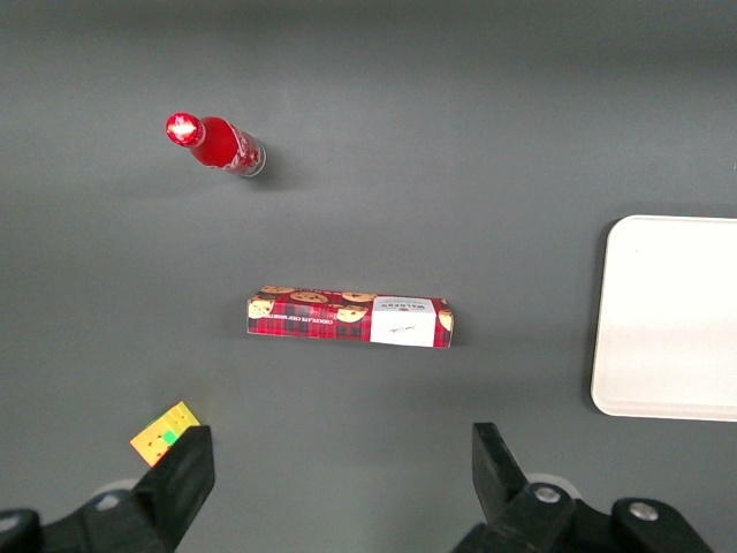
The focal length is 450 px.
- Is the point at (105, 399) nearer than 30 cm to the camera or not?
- no
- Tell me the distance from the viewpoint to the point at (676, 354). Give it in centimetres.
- roughly 57.7 cm
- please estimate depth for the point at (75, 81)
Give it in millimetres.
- roughly 556 mm
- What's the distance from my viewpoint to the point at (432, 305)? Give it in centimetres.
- roughly 53.1 cm
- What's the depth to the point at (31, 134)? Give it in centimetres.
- roughly 56.6 cm
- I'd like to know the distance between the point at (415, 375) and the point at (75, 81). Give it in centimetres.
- roughly 57.1 cm
